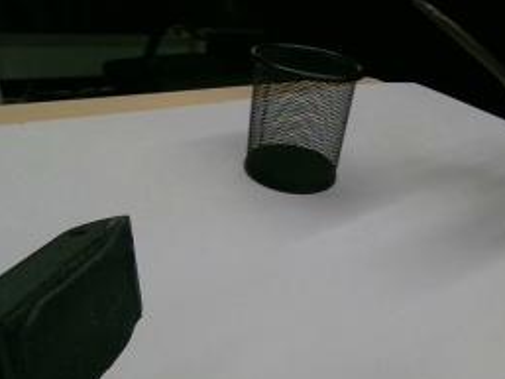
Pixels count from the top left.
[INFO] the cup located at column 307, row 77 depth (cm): 29.8
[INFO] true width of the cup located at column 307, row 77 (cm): 7.4
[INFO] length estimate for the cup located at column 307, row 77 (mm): 129
